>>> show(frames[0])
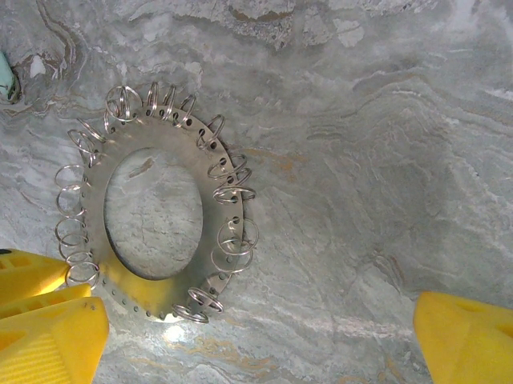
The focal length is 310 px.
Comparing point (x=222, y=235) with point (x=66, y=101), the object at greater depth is point (x=66, y=101).
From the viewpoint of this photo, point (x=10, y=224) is 11.1 inches away.
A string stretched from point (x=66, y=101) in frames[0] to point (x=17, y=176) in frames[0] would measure 3.6 inches.
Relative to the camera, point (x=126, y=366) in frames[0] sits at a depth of 8.6 inches.
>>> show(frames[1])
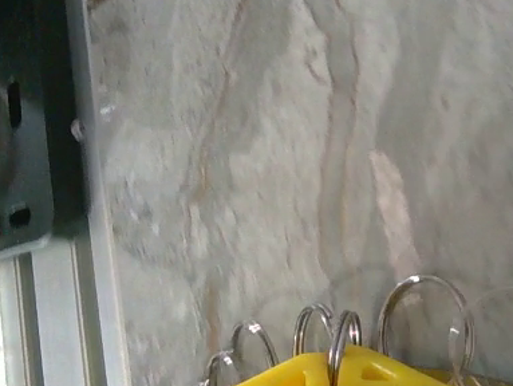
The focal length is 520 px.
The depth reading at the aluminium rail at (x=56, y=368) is 6.7 inches.
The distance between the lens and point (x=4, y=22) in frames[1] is 6.8 inches.
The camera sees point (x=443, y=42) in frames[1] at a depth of 3.9 inches.
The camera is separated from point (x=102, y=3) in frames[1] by 6.3 inches.
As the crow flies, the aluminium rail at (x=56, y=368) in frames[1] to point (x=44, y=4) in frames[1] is 4.4 inches.
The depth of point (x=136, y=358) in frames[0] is 8.4 inches.
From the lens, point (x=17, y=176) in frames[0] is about 10.8 inches away.
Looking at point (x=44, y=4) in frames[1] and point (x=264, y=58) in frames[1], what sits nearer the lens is point (x=264, y=58) in frames[1].
